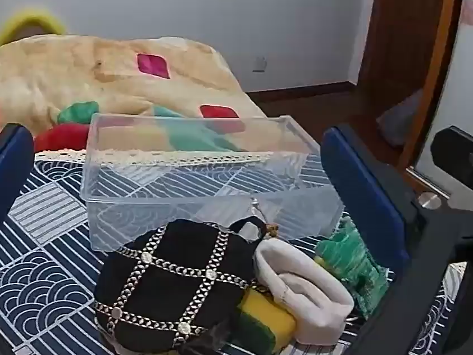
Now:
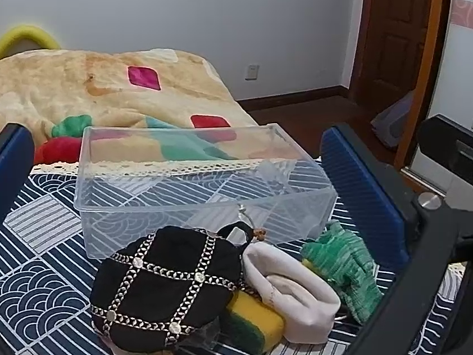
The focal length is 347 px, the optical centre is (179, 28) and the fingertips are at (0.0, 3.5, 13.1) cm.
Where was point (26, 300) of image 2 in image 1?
[26, 293]
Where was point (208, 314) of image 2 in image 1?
[218, 313]
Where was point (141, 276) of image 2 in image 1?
[149, 272]
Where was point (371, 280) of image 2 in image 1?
[383, 281]
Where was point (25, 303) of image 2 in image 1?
[25, 296]
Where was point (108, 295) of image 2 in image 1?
[113, 291]
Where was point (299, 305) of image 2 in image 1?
[311, 306]
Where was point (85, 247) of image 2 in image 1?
[90, 239]
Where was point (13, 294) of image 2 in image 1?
[13, 286]
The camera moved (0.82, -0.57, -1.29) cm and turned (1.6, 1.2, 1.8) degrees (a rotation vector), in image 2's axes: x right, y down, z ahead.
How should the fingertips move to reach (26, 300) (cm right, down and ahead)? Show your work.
Match in image 1: (26, 293)
Lens distortion: too large to triangulate
Depth ~ 20.5 cm
Right of the camera ~ -13.1 cm
Down from the camera ~ 23.1 cm
Offset = (right, down, depth) - fingertips = (-13.1, 23.1, 20.5) - (0.0, 3.5, 13.1) = (-13.1, 19.6, 7.4) cm
Would the fingertips close on that exact spot? no
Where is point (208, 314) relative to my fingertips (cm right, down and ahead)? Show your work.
Match in image 1: (218, 313)
Lens distortion: too large to triangulate
Depth ~ 17.4 cm
Right of the camera ~ 1.9 cm
Down from the camera ~ 19.2 cm
Offset = (right, down, depth) - fingertips = (1.9, 19.2, 17.4) - (0.0, 3.5, 13.1) = (1.9, 15.7, 4.3) cm
Would the fingertips close on that exact spot? no
